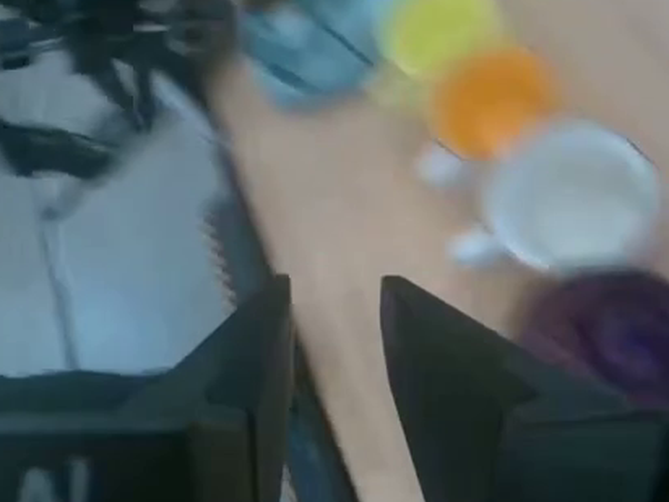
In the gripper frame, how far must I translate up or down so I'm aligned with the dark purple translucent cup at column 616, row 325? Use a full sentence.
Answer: For the arm to point straight at the dark purple translucent cup at column 616, row 325, its up/down shift in the end effector's frame is 0.11 metres down.
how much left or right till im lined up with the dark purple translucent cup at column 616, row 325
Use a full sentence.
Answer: The horizontal offset in the image from the tool tip to the dark purple translucent cup at column 616, row 325 is 0.18 metres right.
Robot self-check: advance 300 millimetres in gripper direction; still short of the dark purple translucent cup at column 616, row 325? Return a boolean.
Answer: false
